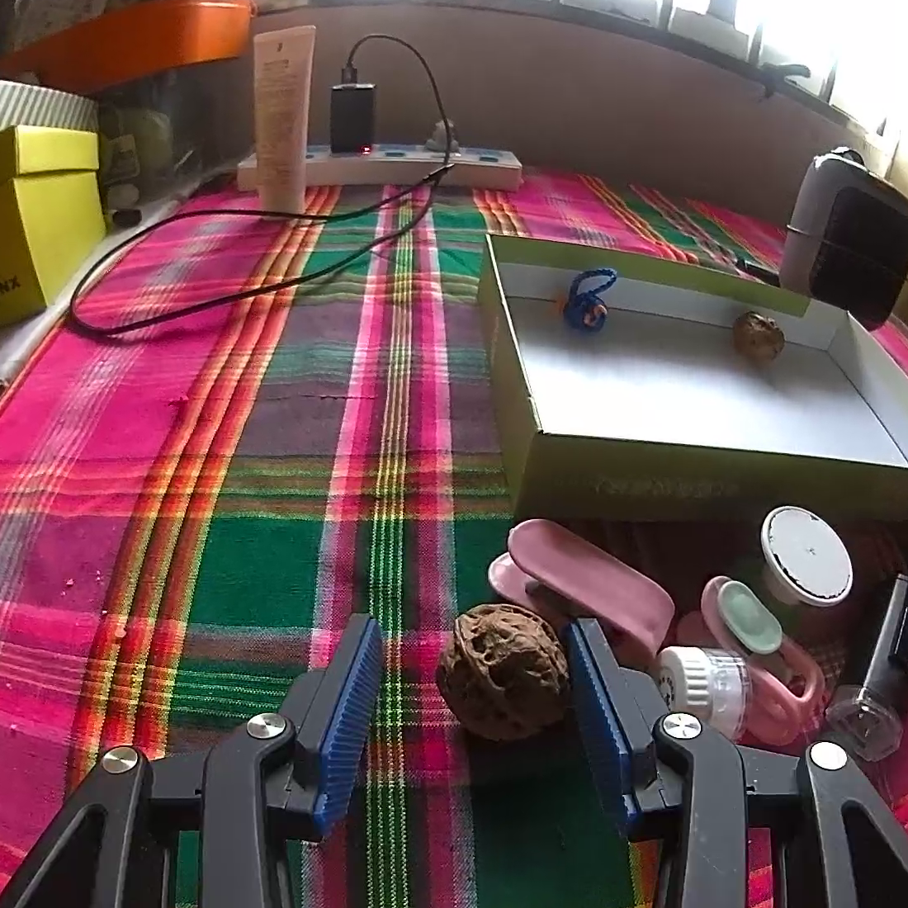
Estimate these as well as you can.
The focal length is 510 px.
(1) Which one is closer up, the walnut seen at (502, 673) or the power strip?
Solution: walnut
(2) Looking at the walnut seen at (502, 673), how wide is it? Report lengths in cm. Digits only.
Solution: 3
